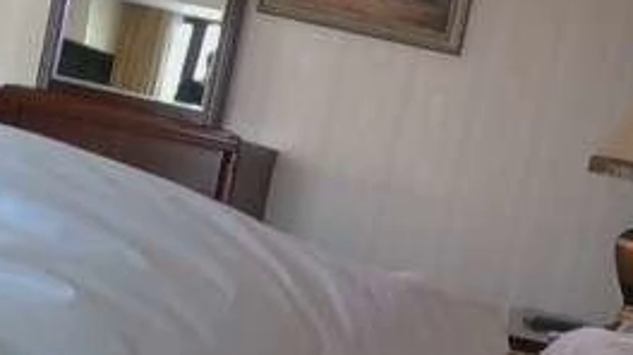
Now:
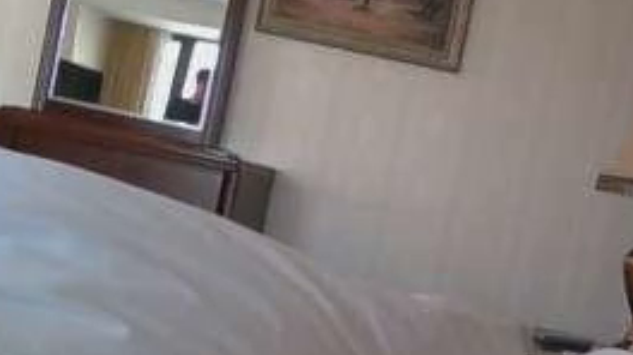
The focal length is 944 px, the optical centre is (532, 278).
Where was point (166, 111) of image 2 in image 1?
[176, 93]
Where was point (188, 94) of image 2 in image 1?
[199, 76]
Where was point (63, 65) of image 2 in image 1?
[73, 47]
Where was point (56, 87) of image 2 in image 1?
[61, 67]
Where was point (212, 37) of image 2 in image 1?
[218, 18]
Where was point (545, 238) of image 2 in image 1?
[545, 222]
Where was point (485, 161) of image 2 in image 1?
[486, 144]
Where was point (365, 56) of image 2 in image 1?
[367, 37]
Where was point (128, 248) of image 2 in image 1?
[77, 212]
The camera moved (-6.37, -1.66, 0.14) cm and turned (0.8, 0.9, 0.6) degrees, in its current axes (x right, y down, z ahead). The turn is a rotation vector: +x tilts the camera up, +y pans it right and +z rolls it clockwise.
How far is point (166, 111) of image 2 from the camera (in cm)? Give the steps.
Same point in image 1: (176, 93)
Lens distortion: small
Without the rotation = (176, 93) rotated by (-0.8, -0.9, -0.6) degrees = (158, 109)
Disparity in x = 158 - 166 = -8 px, too small to triangulate
Depth by eye ≈ 362.7 cm
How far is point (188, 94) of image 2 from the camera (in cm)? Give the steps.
Same point in image 1: (199, 76)
Lens distortion: small
Without the rotation = (199, 76) rotated by (-0.8, -0.9, -0.6) degrees = (181, 92)
Disparity in x = 181 - 188 = -7 px, too small to triangulate
Depth by eye ≈ 362.3 cm
